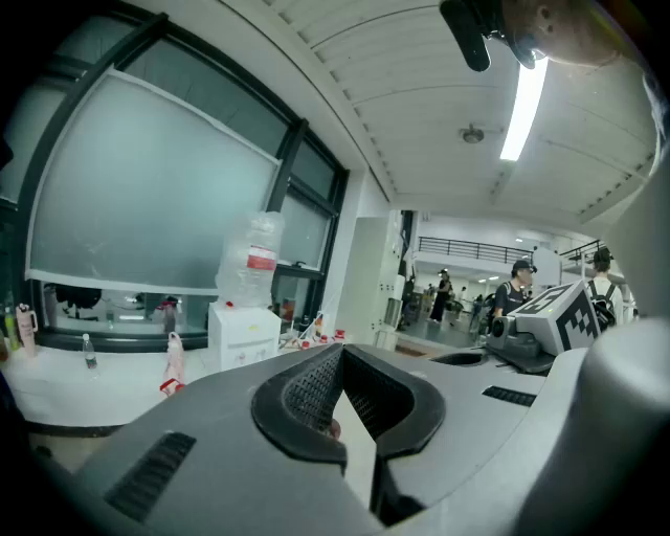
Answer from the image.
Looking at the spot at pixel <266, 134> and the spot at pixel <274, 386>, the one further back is the spot at pixel <266, 134>.
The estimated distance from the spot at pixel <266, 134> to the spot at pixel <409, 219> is 537 centimeters.
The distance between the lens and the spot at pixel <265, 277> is 72 centimeters.
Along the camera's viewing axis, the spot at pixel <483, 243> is 457 centimeters out.
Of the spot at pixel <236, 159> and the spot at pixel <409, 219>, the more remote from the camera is the spot at pixel <409, 219>.
